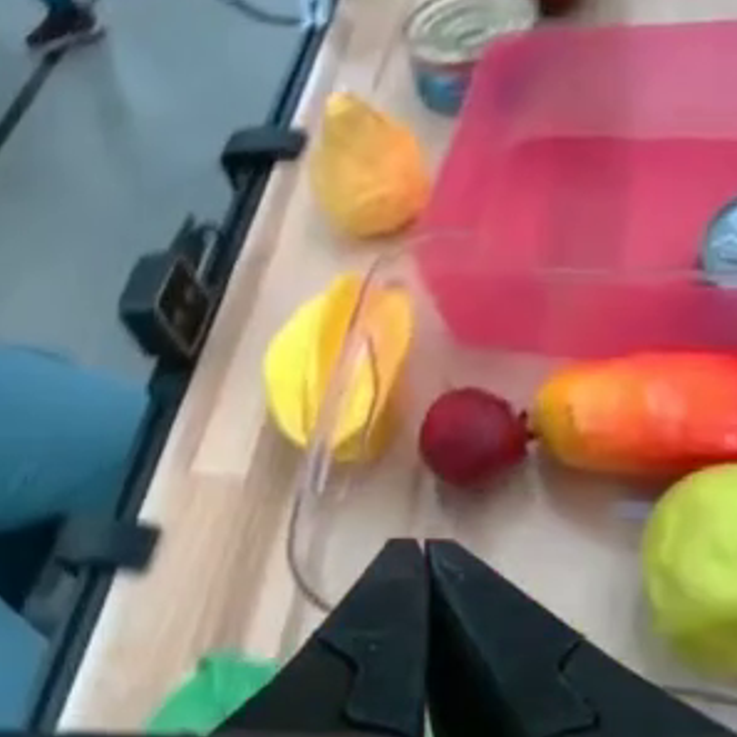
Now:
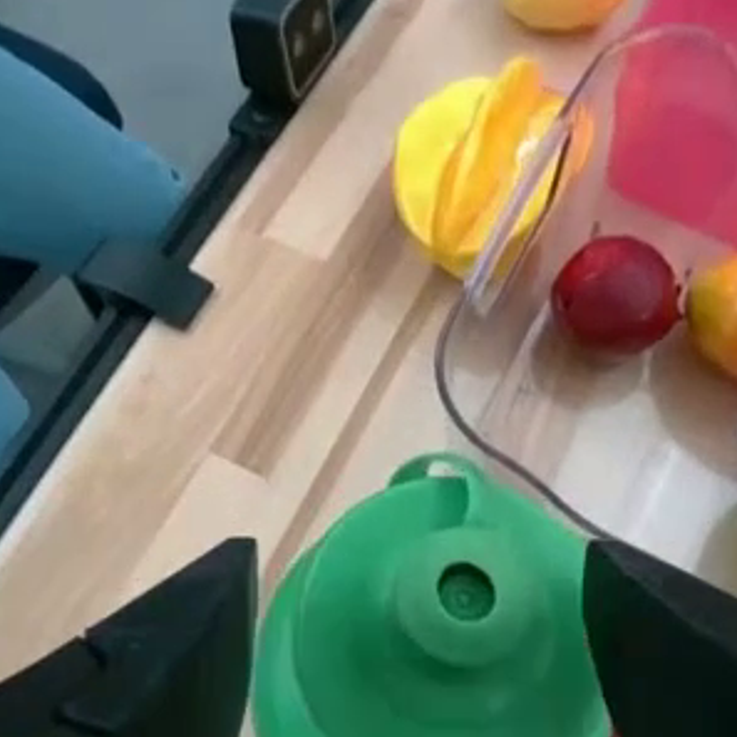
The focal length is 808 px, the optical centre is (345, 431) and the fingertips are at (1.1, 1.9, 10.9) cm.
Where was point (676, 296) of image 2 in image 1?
[522, 421]
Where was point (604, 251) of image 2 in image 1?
[443, 407]
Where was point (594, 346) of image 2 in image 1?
[468, 481]
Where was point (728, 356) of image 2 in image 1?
[573, 458]
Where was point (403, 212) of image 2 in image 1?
[282, 425]
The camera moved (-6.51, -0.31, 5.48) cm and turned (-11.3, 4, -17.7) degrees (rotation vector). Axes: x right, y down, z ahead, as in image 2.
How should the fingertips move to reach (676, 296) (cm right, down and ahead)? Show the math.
Same point in image 1: (522, 421)
Lens distortion: small
Without the rotation = (522, 421) rotated by (11.3, -4, 17.7) degrees = (486, 309)
Parallax in x = 486 - 676 = -190 px
Pixels from centre = 486 - 345 = 141 px
Depth = (focal length * move right - pixels from centre * move ahead) / parallax = (808 * (-6.51) - 141 * 5.48) / (-190) = (-5260.08 - 772.68) / (-190) = -6032.76 / (-190) = 31.8 cm
Right of the camera = (x - centre x) * depth / focal length = (676 - 345) * 31.8 / 808 = 13.0 cm
Down from the camera = (y - centre y) * depth / focal length = (296 - 431) * 31.8 / 808 = -5.3 cm
Offset = (right, down, depth) - fingertips = (13.0, -5.3, 31.8) - (1.1, 1.9, 10.9) = (11.9, -7.2, 20.9) cm
Would the fingertips close on that exact spot? no
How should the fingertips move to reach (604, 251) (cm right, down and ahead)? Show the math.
Same point in image 1: (443, 407)
Lens distortion: small
Without the rotation = (443, 407) rotated by (11.3, -4, 17.7) degrees = (416, 271)
Parallax in x = 416 - 604 = -188 px
Pixels from centre = 416 - 345 = 71 px
Depth = (focal length * move right - pixels from centre * move ahead) / parallax = (808 * (-6.51) - 71 * 5.48) / (-188) = (-5260.08 - 389.08) / (-188) = -5649.16 / (-188) = 30.0 cm
Right of the camera = (x - centre x) * depth / focal length = (604 - 345) * 30.0 / 808 = 9.6 cm
Down from the camera = (y - centre y) * depth / focal length = (251 - 431) * 30.0 / 808 = -6.7 cm
Offset = (right, down, depth) - fingertips = (9.6, -6.7, 30.0) - (1.1, 1.9, 10.9) = (8.5, -8.6, 19.1) cm
Would the fingertips close on that exact spot? no
